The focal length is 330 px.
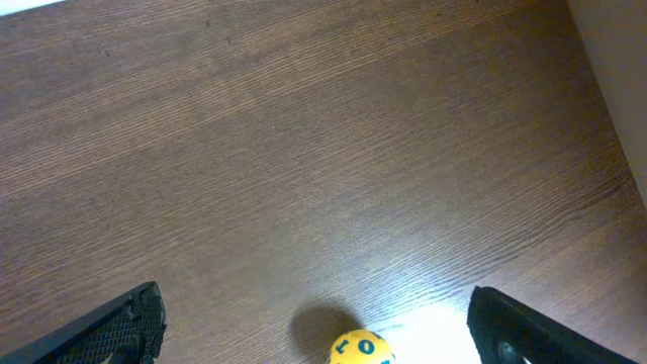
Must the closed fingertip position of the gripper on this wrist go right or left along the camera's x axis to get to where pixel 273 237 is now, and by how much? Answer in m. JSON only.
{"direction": "left", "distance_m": 0.046}

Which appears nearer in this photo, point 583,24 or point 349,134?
point 349,134

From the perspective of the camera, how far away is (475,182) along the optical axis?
38.3cm

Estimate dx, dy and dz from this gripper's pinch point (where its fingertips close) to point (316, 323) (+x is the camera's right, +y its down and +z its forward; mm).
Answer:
(-3, 108, 235)

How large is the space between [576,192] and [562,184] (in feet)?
0.080

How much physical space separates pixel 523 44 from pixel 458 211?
9.18 inches

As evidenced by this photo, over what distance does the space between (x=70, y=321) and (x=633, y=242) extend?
0.654 m

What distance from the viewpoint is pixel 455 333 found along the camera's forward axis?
14.37 inches

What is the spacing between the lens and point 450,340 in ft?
1.192

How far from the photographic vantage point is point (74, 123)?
291mm

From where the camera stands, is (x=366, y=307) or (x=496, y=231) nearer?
(x=366, y=307)

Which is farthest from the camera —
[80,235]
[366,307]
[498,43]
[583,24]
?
[583,24]

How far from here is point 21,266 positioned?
0.275m

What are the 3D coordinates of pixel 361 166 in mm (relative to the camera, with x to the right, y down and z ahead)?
(44, -15, 351)

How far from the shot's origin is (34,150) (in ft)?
0.927

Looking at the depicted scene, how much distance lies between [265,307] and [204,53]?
0.256m

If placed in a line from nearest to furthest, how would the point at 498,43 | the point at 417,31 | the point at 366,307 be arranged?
the point at 366,307, the point at 417,31, the point at 498,43

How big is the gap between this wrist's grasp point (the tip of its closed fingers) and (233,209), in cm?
23.9

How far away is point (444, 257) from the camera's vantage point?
0.367 meters

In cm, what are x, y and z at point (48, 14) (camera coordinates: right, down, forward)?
(-24.4, -14.9, 29.1)

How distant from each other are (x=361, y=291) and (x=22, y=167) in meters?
0.331

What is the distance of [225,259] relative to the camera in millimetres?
313

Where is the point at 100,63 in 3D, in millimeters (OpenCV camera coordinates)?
(-202, -108, 299)

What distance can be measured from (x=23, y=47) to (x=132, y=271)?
21.9cm

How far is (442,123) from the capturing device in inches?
14.84

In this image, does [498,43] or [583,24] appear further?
[583,24]

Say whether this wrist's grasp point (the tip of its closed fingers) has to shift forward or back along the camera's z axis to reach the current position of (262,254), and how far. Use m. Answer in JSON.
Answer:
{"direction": "forward", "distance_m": 0.227}
